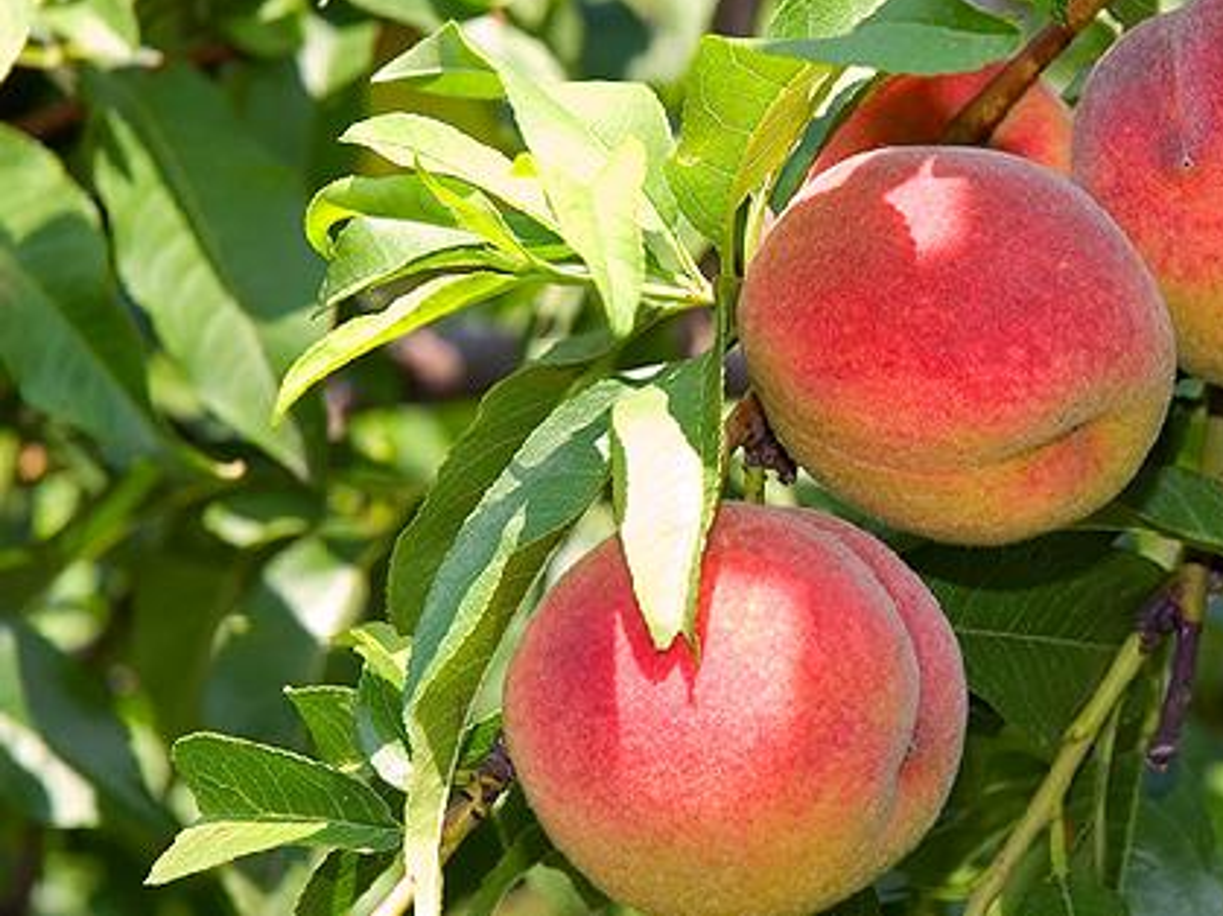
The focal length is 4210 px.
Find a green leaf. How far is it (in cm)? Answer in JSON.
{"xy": [208, 246], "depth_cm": 91.1}
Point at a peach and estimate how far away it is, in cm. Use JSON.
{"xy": [958, 342], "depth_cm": 66.2}
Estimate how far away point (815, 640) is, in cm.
64.6
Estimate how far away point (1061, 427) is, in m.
0.670
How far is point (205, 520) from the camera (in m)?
1.010
